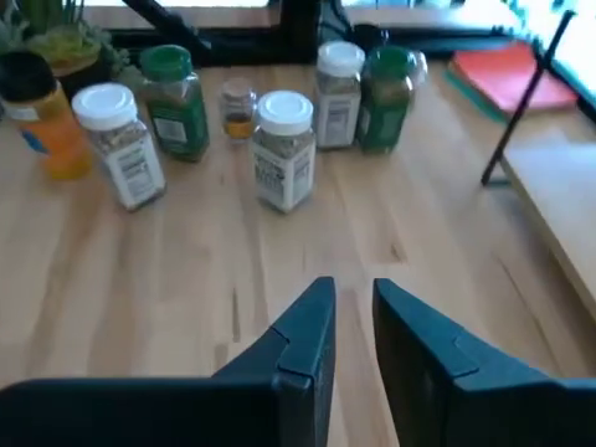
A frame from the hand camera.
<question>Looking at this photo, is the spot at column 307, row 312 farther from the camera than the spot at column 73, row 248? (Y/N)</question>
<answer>N</answer>
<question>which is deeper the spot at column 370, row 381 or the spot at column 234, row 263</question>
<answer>the spot at column 234, row 263</answer>
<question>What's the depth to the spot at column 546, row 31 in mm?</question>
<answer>roughly 629 mm</answer>
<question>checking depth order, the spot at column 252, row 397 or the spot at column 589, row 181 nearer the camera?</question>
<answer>the spot at column 252, row 397</answer>
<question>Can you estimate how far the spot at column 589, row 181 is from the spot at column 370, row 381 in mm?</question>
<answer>roughly 288 mm</answer>
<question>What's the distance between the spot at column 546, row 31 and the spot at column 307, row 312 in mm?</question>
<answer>roughly 754 mm</answer>
